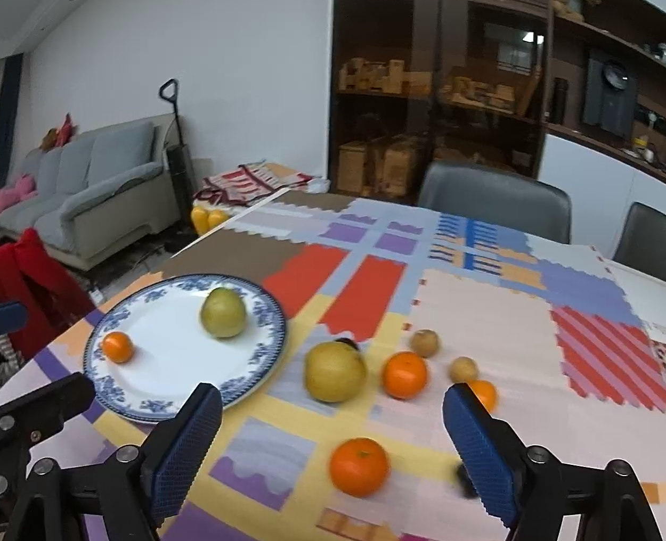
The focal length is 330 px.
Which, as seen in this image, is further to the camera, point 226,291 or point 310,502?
point 226,291

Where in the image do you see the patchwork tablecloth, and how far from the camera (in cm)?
[482,312], 36.3 cm

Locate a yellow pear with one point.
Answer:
[334, 371]

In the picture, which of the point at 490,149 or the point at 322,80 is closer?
the point at 490,149

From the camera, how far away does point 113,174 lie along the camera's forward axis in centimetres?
185.3

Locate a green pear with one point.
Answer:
(222, 313)

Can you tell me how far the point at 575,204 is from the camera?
3.023 feet

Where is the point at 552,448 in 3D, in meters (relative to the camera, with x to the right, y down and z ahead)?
(0.185, 0.144, 0.200)

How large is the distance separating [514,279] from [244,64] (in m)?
1.740

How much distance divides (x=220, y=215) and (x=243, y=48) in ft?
3.375

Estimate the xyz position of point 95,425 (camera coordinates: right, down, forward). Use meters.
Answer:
(-0.205, 0.128, 0.203)

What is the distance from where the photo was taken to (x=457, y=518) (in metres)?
0.161

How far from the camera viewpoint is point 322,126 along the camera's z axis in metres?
1.550

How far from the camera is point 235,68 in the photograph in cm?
153.0

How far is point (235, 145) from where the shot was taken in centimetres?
177.2

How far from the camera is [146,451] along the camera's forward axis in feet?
0.216

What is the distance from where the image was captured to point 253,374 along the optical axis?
0.258m

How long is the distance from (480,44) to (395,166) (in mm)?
692

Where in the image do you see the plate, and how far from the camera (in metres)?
(152,402), 0.223 metres

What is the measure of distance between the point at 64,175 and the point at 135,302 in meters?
2.897

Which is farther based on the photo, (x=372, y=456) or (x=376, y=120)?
(x=376, y=120)
